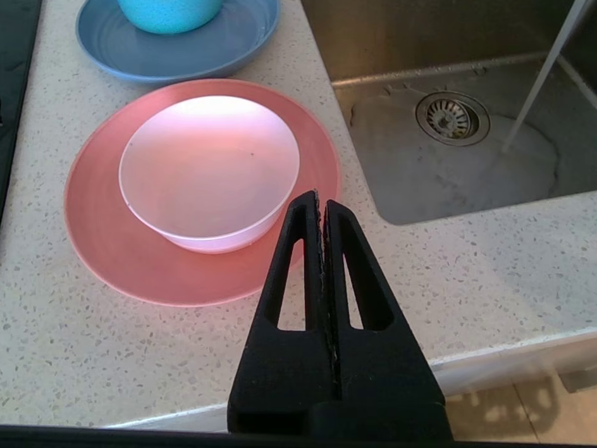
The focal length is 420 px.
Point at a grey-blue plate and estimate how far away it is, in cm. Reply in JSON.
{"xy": [147, 57], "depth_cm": 40.3}
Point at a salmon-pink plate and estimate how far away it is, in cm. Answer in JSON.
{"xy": [170, 276], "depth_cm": 28.2}
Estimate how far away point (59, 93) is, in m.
0.390
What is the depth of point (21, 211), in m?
0.333
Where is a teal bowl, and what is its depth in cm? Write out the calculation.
Pixel: (162, 12)
Edges: (123, 13), (217, 13)
Size in pixels = 217 - 123 = 94 px
Physical size ≈ 9.1 cm
Distance = focal length × physical size / size in pixels = 420 × 9.1 / 94 = 40.7 cm
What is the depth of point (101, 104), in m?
0.383
